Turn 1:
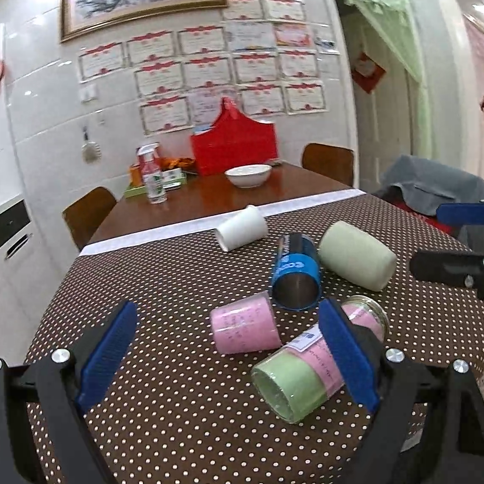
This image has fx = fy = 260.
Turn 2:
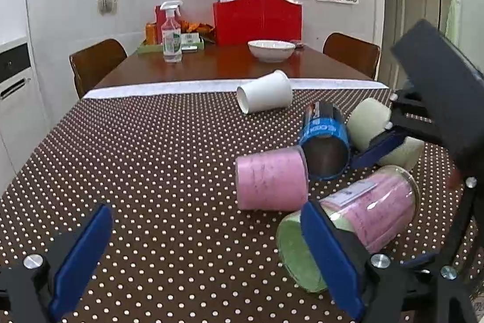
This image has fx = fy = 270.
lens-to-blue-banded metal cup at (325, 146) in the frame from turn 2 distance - 31 cm
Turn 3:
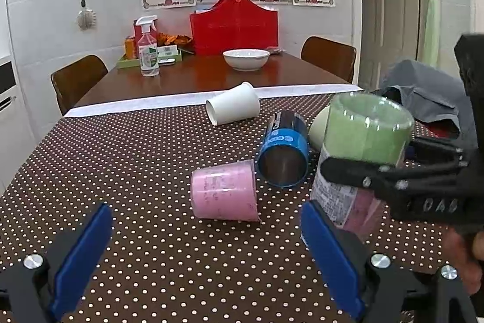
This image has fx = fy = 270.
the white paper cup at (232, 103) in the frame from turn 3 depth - 51 cm
